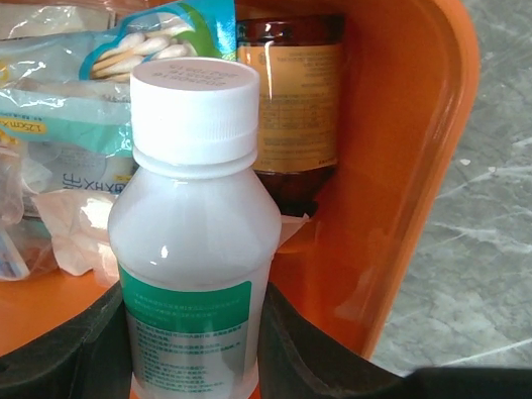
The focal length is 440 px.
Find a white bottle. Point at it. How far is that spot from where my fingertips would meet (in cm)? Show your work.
Where the fingertips would meet: pixel (197, 286), depth: about 14.9 cm
White bottle: pixel (196, 217), depth: about 9.7 cm
Ahead = object depth - fingertip depth = 9.7 - 14.9 = -5.2 cm
Right of the fingertips: about 0.2 cm
Down from the fingertips: about -2.2 cm
Straight-line distance = sqrt(ahead^2 + right^2 + down^2) = sqrt((-5.2)^2 + 0.2^2 + (-2.2)^2) = 5.6 cm
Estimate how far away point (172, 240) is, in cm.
9.8
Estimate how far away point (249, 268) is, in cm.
10.3
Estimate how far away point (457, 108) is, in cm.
8.8
